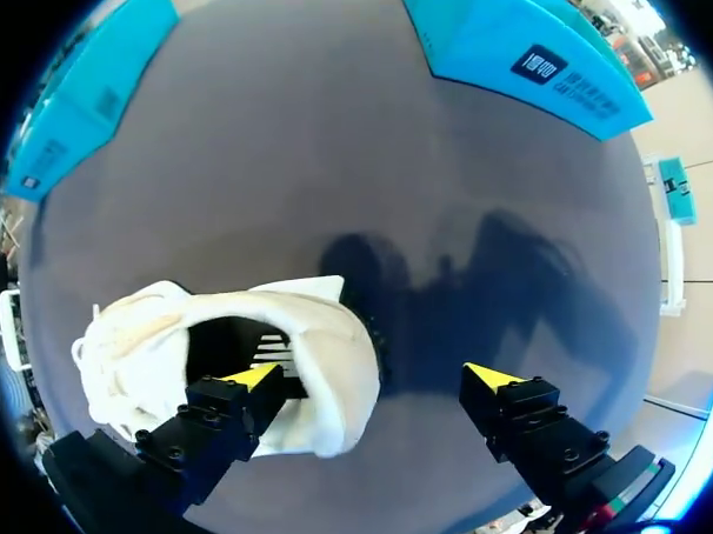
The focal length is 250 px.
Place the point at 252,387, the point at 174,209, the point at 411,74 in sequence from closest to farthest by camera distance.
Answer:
the point at 252,387, the point at 174,209, the point at 411,74

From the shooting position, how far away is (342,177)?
7.50 inches

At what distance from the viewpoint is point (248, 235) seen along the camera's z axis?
0.183m

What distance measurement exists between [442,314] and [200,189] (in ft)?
0.776

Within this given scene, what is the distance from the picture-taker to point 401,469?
0.185 metres

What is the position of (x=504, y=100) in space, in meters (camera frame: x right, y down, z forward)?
(0.173, -0.206, 0.209)

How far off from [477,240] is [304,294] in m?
0.151

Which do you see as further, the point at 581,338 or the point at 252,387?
the point at 581,338

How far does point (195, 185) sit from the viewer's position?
18.0cm

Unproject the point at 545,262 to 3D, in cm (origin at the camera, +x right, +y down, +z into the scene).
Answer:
(19.8, -0.7, 20.6)

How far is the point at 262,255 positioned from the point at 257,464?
0.675ft

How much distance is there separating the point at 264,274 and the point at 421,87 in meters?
0.235

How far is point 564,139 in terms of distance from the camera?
0.715 ft

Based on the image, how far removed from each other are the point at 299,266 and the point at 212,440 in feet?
0.478

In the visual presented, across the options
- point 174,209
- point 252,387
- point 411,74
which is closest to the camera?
point 252,387

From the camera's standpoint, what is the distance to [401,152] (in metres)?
0.195

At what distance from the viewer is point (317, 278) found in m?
0.178

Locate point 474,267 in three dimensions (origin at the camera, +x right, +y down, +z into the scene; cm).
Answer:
(10.2, 0.0, 19.8)

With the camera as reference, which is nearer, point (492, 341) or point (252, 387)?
point (252, 387)

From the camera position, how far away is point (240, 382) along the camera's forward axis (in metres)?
0.083

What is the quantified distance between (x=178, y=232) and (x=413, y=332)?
0.729 ft

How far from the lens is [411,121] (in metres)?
0.197
